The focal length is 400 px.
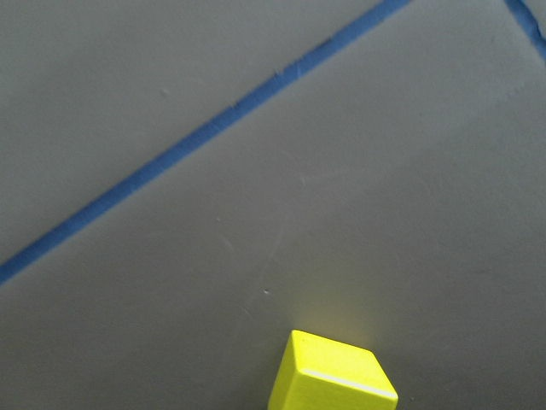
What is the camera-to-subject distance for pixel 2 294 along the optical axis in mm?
234

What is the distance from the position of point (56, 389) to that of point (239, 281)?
5.02 inches

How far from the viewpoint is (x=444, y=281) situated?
233 mm

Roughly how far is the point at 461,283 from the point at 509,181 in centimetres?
6.5

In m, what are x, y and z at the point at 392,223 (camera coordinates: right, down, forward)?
(0.070, 0.009, 0.232)

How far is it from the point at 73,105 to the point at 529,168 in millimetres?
267

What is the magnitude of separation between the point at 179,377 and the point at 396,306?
135mm

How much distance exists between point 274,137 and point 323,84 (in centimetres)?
4.1

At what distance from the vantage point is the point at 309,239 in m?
0.23

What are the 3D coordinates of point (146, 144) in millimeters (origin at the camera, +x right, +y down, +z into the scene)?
(-74, -36, 231)

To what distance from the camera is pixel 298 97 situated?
229 mm

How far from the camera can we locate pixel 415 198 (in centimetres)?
23.1

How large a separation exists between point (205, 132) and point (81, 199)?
82 mm

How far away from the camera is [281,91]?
22.9cm

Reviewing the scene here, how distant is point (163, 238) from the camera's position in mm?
233

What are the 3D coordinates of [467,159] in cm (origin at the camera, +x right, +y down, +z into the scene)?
(11.2, -2.8, 23.0)

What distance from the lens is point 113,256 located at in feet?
0.77

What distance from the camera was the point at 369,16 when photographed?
0.746 feet
